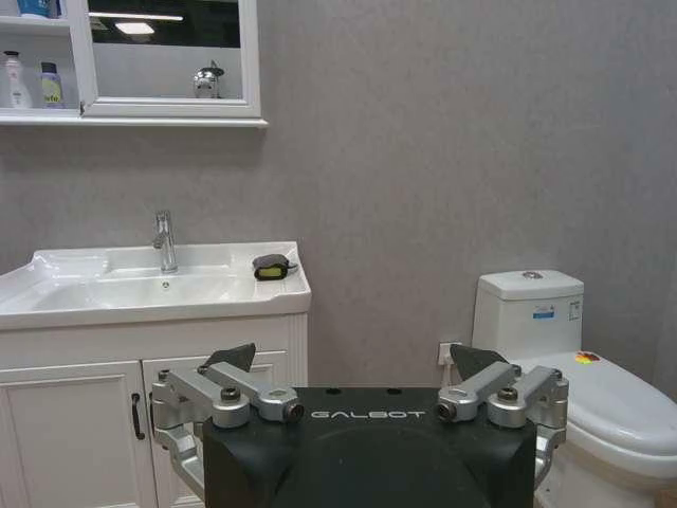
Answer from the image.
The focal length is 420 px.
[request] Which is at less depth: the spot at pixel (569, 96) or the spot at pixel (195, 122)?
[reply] the spot at pixel (195, 122)
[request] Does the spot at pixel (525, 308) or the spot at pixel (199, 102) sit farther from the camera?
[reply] the spot at pixel (525, 308)
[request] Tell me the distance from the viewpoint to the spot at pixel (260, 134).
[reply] 130 centimeters
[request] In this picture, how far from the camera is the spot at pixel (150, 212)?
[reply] 130 centimeters
